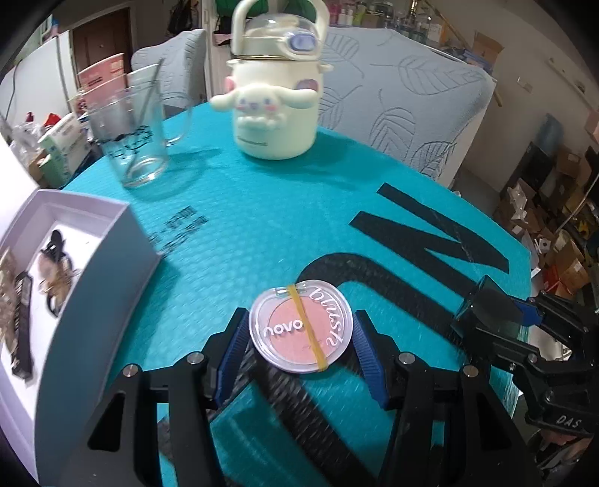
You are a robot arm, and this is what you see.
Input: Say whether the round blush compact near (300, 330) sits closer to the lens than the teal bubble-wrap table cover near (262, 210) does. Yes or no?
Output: yes
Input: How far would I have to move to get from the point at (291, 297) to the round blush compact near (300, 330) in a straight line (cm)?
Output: 1.9
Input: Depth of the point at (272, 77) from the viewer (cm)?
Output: 15.6
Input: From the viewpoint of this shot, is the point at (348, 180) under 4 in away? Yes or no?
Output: no
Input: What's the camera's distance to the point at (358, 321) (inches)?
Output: 4.2
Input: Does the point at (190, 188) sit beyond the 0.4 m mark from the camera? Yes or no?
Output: no
